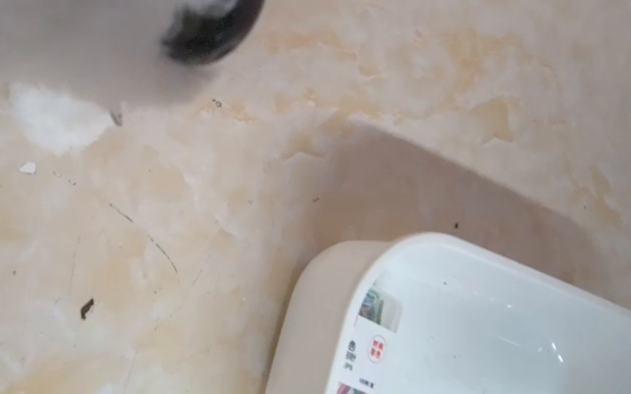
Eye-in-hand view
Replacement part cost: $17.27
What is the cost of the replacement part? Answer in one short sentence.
The replacement part costs $17.27.
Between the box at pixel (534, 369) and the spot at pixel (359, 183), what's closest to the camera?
the spot at pixel (359, 183)
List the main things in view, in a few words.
white plastic tub, beige marbled floor, dark specks, blurry grey and black shape
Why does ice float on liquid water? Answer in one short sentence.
Ice floats because it is less dense than liquid water.
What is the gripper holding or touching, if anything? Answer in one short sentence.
Nothing can be seen being held or touched by a gripper.
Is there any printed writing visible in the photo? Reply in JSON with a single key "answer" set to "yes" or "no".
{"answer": "yes"}
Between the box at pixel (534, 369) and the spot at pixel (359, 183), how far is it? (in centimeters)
about 17.8 cm
